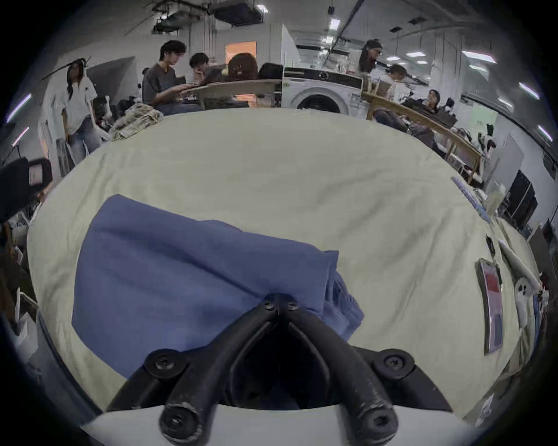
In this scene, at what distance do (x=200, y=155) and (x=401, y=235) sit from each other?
36.1cm

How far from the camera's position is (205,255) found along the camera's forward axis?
12.1 cm

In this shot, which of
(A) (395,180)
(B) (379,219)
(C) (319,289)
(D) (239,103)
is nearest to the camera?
(C) (319,289)

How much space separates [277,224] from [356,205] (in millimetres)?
110

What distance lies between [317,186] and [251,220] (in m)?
0.106

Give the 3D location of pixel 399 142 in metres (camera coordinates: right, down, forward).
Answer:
(0.463, -0.312, 0.476)

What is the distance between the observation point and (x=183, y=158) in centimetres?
28.1

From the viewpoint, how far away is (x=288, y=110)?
648 mm

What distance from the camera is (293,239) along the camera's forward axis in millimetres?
161

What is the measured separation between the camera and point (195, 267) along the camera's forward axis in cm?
12.1

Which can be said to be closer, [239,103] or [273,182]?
[273,182]

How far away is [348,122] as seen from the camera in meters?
0.561

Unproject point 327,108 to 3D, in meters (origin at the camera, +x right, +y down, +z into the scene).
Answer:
(0.368, -0.875, 1.036)

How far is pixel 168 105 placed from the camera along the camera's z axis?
105.2cm

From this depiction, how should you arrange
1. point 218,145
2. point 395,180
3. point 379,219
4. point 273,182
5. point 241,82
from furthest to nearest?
point 241,82 → point 218,145 → point 395,180 → point 273,182 → point 379,219

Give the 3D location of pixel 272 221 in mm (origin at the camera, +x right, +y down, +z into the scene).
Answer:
(-7, -2, 176)

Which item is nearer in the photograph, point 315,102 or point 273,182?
point 273,182

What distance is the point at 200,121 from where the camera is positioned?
51.0cm

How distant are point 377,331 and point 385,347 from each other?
0.057 ft

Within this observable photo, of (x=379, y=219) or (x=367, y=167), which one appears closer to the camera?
(x=379, y=219)

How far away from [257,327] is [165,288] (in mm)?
94

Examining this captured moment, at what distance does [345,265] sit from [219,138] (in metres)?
0.381

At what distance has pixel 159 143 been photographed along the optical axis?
1.207 ft
